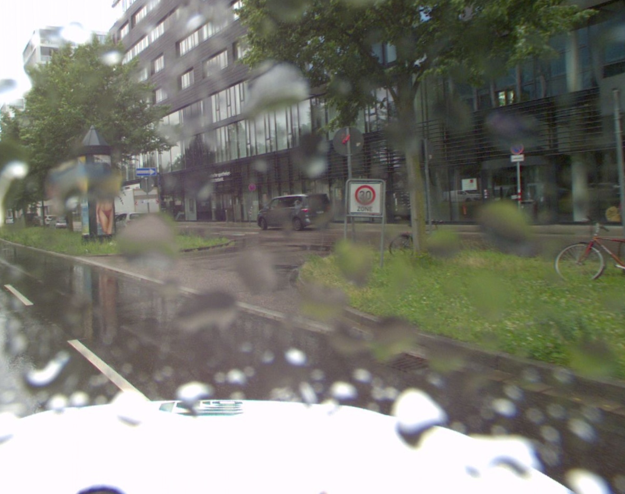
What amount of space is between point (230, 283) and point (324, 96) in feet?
14.5

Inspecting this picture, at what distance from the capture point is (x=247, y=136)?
128 feet

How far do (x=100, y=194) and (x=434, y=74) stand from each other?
1608 centimetres

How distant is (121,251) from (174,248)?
1876 mm

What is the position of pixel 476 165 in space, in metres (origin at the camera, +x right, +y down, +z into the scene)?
(7.49, -3.96, 27.01)

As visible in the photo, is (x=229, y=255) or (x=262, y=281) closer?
(x=262, y=281)

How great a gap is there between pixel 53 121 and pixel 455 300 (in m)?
25.7

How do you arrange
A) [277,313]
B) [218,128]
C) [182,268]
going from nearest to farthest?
[277,313] → [182,268] → [218,128]

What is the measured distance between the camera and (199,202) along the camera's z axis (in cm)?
4682

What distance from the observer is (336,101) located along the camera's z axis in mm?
12411

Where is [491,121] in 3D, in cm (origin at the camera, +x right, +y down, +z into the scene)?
(842, -619, 2767)

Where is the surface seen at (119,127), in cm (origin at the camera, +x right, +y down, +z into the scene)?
(-1007, -611, 2483)

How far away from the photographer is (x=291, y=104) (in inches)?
1363

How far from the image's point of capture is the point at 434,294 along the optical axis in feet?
24.5

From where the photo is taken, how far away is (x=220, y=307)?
7.97 meters

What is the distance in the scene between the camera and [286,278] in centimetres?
1093

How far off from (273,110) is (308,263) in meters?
28.2

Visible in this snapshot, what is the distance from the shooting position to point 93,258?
16.0 m

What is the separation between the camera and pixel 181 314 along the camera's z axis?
748cm

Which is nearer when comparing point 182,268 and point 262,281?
point 262,281

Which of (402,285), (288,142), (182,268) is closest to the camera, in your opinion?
(402,285)

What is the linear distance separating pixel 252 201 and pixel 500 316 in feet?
89.5

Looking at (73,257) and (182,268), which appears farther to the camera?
(73,257)
